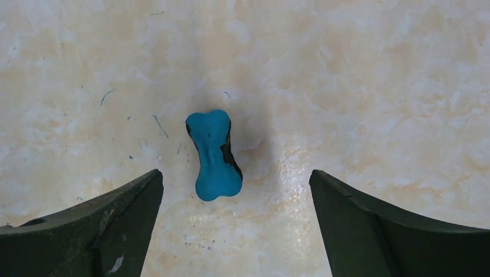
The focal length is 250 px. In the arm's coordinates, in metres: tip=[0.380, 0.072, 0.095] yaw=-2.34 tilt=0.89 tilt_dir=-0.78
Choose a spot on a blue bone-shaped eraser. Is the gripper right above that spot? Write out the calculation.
Blue bone-shaped eraser: pixel (220, 177)
Where the gripper would land: (238, 165)
Error right in the image ≈ -0.015 m
Error up in the image ≈ -0.009 m
Image right, in the arm's axes = (cos(yaw), sin(yaw)) = (cos(-2.34), sin(-2.34)) = (-0.696, -0.718)
Image up, in the arm's axes = (-sin(yaw), cos(yaw)) = (0.718, -0.696)
Move = error right · image right + error up · image up = -0.015 · (-0.696, -0.718) + (-0.009) · (0.718, -0.696) = (0.004, 0.017) m
New position = tip + move = (0.380, 0.072) + (0.004, 0.017) = (0.384, 0.089) m
Length of the move = √(0.004² + 0.017²) = 0.017 m
Lined up (within 0.02 m)? 0.017 < 0.02, so yes
